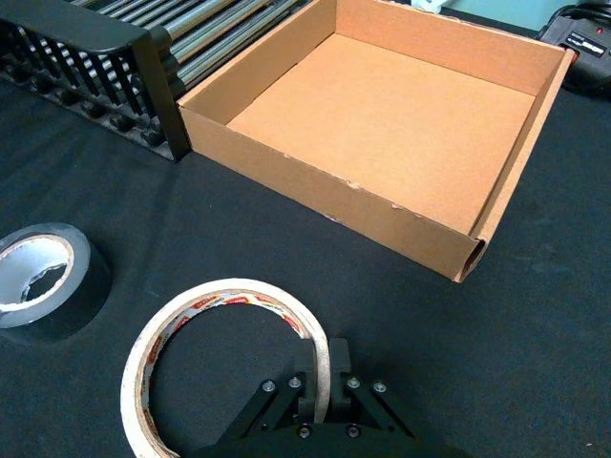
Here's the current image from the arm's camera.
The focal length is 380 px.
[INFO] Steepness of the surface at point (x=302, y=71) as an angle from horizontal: 1°
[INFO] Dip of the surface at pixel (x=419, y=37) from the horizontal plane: 87°
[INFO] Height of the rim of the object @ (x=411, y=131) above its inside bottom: 0.039 m
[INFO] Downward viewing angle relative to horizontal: 54°
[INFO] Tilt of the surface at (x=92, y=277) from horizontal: 88°
